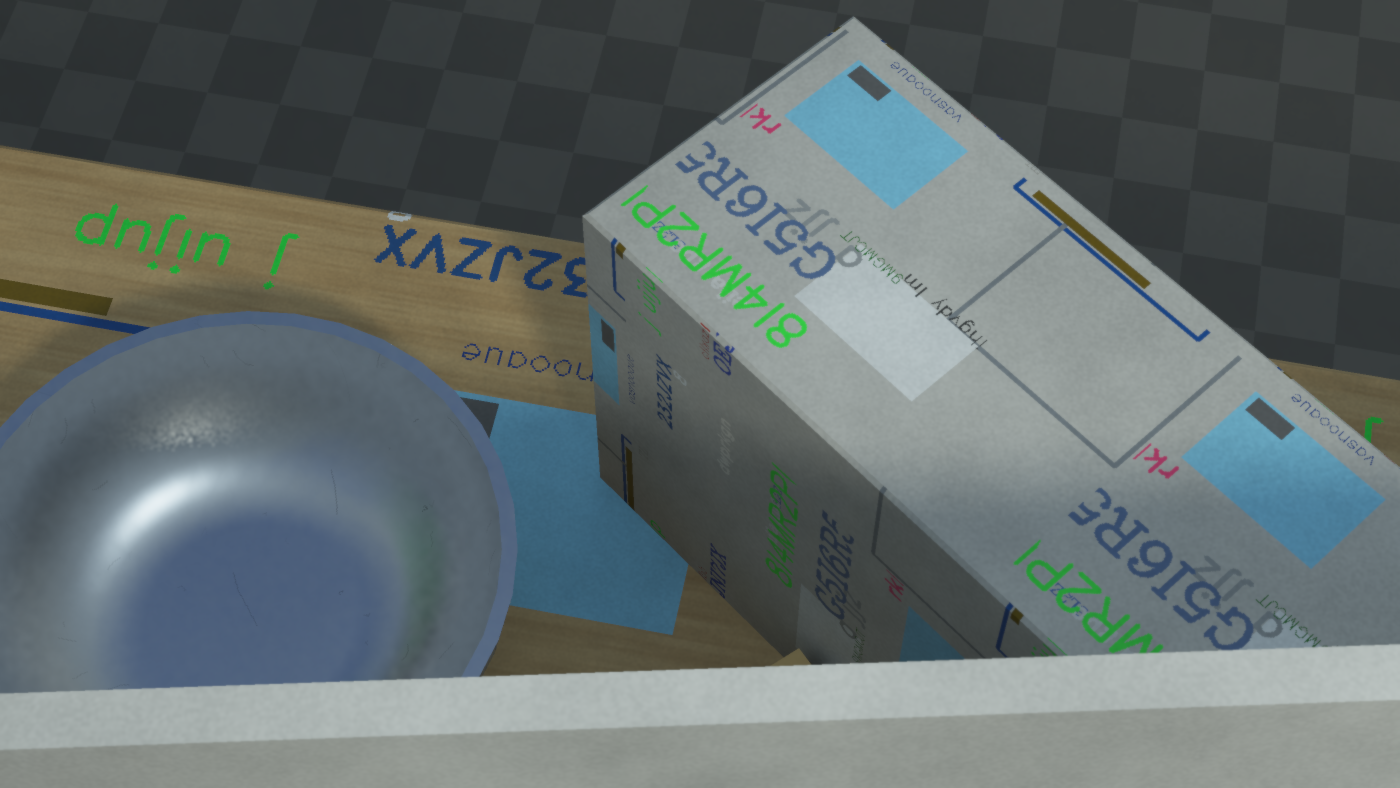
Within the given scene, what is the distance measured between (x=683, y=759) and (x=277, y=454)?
0.708 feet

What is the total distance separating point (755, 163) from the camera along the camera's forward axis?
0.427 metres

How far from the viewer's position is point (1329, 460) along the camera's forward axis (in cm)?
39.7

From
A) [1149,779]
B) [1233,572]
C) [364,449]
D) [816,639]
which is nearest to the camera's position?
[1149,779]

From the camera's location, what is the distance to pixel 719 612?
0.489m

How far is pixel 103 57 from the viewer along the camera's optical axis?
1.600 metres

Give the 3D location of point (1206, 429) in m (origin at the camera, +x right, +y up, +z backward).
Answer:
(0.083, -0.006, -0.400)

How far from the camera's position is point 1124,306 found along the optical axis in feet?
1.353

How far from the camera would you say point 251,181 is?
155.0 cm

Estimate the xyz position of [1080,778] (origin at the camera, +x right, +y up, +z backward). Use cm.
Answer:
(4.9, -5.0, -31.4)

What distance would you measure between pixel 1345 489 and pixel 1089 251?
0.060 meters

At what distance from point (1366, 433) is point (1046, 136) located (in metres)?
1.076

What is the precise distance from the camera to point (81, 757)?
295 millimetres

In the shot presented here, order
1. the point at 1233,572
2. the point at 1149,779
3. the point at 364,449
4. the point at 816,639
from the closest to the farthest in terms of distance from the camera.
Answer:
1. the point at 1149,779
2. the point at 1233,572
3. the point at 816,639
4. the point at 364,449

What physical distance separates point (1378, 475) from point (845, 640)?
0.105 metres

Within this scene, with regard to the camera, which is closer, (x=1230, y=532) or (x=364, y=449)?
(x=1230, y=532)

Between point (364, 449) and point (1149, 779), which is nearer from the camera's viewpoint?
point (1149, 779)

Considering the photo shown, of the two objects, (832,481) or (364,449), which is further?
(364,449)

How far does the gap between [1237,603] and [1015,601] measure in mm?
35

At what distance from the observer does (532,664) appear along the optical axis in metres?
0.483

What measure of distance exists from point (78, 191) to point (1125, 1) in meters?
1.185

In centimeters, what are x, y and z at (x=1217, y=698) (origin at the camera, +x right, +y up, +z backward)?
(6.3, -3.7, -29.6)

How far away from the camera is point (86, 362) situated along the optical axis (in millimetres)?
482
